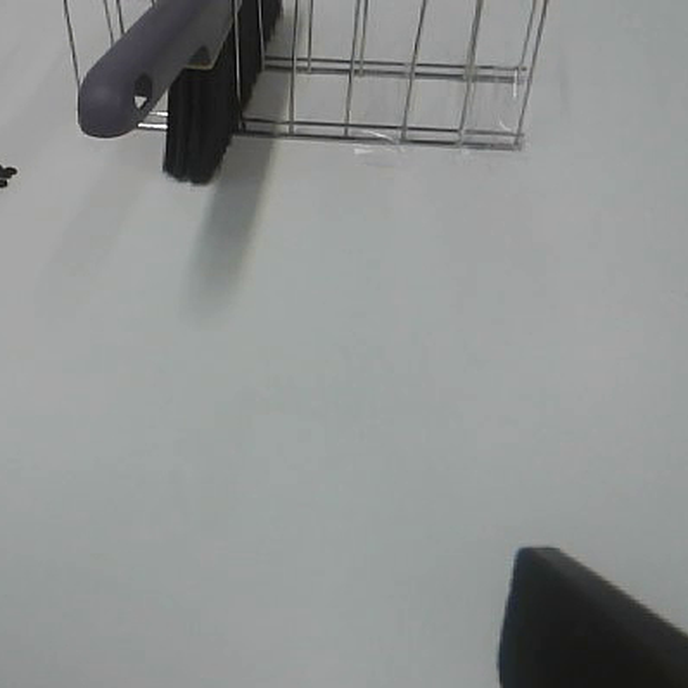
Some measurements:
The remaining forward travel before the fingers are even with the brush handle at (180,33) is 14 in.
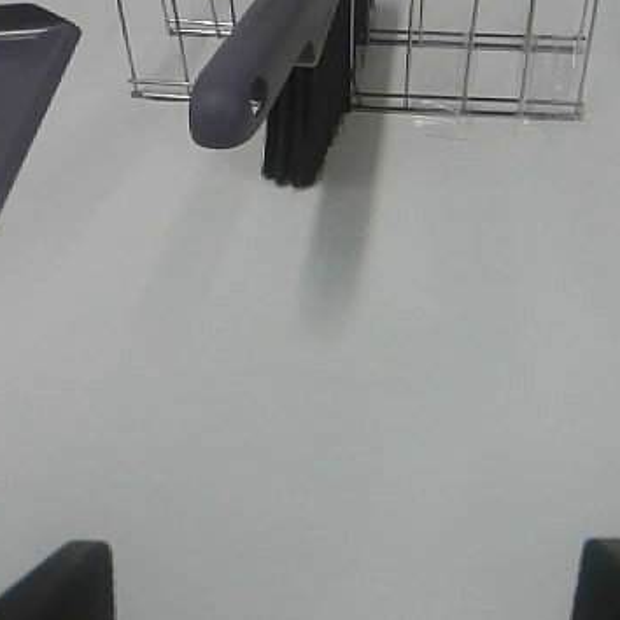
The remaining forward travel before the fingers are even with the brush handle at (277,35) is 13 in.
